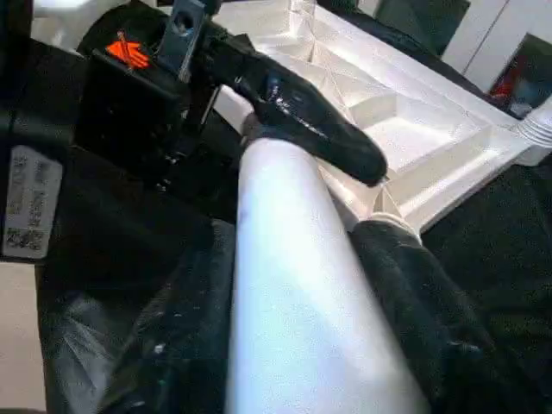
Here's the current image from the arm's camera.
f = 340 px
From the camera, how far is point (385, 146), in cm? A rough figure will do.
I'd say 46 cm.
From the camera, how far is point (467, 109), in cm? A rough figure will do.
I'd say 52 cm.
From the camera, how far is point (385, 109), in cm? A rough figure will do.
I'd say 52 cm.
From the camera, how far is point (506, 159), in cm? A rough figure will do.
I'd say 48 cm.
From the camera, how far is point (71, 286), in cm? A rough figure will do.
I'd say 24 cm.
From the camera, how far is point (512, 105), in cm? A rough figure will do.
I'd say 70 cm.
